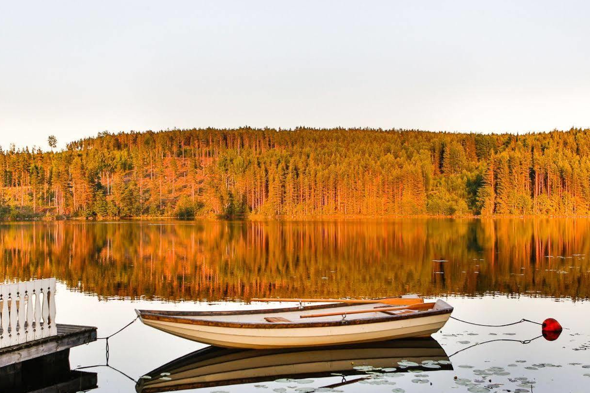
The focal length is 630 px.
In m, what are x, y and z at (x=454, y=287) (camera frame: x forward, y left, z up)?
(29.32, -7.35, -4.24)

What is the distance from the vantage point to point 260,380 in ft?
46.0

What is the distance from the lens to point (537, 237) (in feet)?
232

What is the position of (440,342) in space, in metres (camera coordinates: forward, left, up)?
(18.30, -4.19, -4.24)

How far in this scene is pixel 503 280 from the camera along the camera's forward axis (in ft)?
105

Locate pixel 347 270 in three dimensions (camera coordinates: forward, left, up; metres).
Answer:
(36.82, -3.03, -4.34)

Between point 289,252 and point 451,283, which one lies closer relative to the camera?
point 451,283

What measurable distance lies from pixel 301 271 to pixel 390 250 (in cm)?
1718

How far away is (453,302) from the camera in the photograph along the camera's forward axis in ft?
83.7

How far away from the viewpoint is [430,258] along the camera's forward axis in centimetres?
4369

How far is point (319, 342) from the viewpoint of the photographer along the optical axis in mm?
16337

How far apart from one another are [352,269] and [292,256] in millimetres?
9539

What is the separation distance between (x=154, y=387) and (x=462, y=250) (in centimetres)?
4164

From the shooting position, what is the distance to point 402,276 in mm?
33545

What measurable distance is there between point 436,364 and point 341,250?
3674 centimetres

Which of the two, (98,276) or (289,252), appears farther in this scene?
(289,252)

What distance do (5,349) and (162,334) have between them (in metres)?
7.33

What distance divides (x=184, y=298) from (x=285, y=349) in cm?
1112

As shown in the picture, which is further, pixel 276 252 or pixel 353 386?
pixel 276 252

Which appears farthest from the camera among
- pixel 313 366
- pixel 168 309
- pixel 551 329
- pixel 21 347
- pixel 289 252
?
pixel 289 252

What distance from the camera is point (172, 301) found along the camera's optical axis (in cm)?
2571

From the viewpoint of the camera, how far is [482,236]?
72579 mm

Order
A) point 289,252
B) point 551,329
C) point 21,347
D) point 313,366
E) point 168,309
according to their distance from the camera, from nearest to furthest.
point 21,347 → point 313,366 → point 551,329 → point 168,309 → point 289,252
